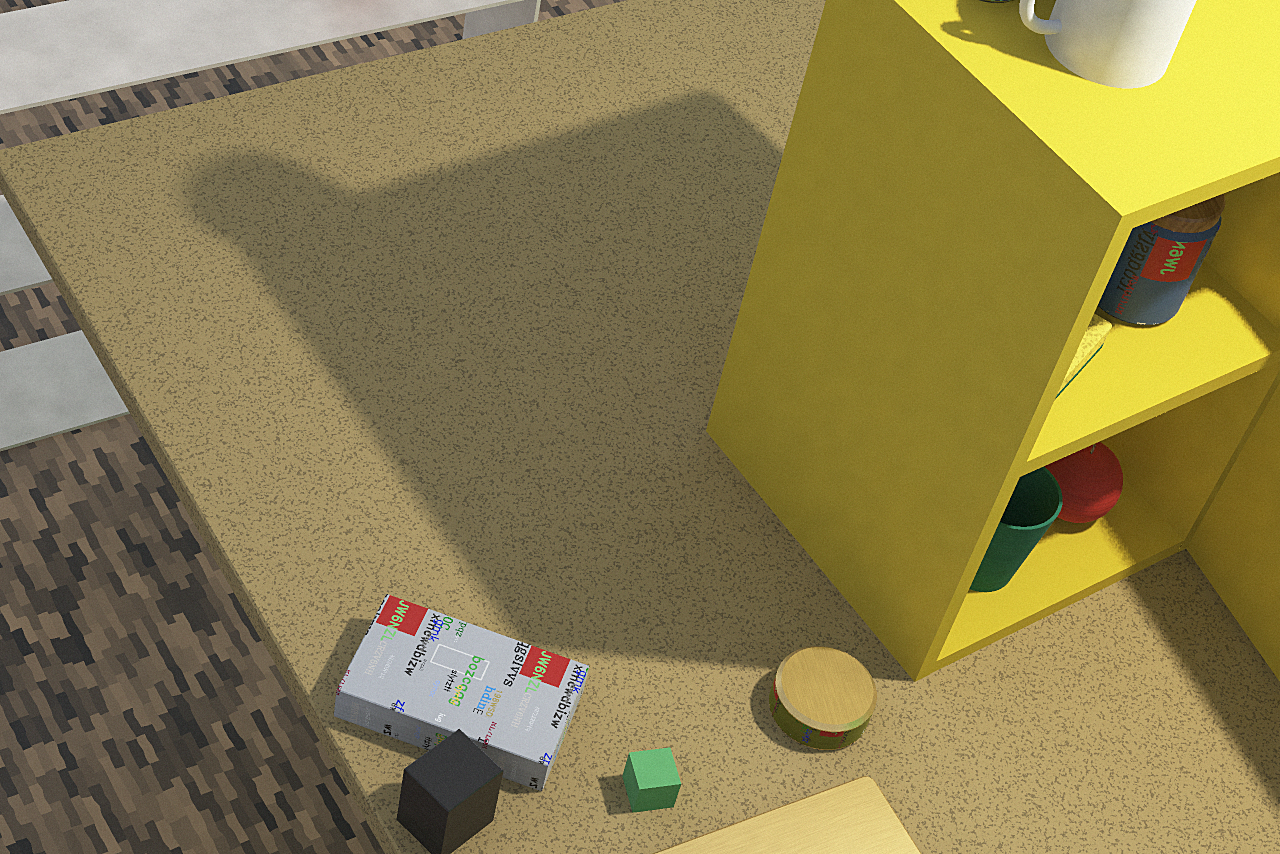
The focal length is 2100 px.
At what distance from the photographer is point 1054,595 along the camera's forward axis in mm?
1845

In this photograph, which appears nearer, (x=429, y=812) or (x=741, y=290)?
(x=429, y=812)

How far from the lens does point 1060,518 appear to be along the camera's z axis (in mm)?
1890

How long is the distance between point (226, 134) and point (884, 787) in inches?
36.83

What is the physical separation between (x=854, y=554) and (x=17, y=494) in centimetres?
130.8

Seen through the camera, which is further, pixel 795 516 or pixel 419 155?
pixel 419 155

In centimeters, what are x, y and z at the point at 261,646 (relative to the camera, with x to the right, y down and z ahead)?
(-46.3, 26.9, 257.1)

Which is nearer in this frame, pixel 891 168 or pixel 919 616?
pixel 891 168

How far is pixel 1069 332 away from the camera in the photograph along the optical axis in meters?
1.471

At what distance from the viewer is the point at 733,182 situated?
2178 millimetres

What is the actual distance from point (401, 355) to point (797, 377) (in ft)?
1.271

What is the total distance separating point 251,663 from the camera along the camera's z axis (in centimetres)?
255.2

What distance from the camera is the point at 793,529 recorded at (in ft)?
6.108

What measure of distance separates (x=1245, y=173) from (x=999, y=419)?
0.255 m

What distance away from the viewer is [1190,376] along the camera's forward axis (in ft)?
5.516

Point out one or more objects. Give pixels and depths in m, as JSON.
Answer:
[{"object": "cube", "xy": [651, 779], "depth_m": 1.629}, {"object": "block", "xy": [449, 794], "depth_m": 1.545}]

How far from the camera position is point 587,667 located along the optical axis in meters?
1.686

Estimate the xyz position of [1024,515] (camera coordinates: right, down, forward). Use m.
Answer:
(0.336, 0.077, 1.834)
